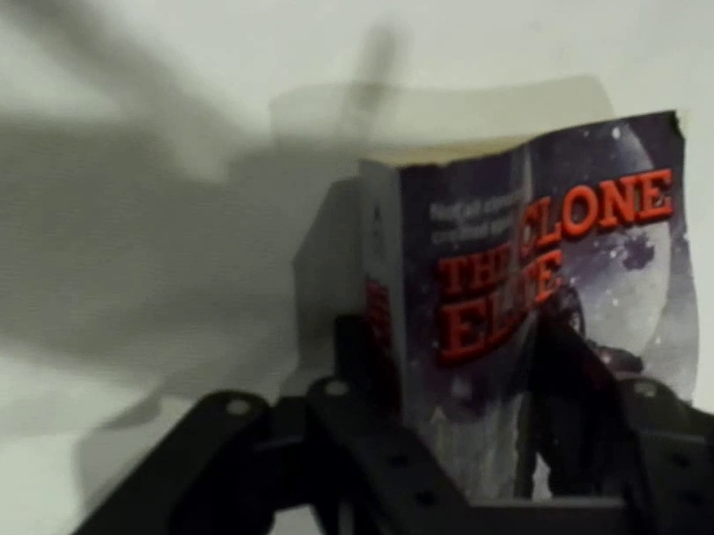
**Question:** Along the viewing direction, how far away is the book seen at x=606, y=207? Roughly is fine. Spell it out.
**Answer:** Fifteen centimetres

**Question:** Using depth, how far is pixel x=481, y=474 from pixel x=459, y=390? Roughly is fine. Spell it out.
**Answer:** Two centimetres

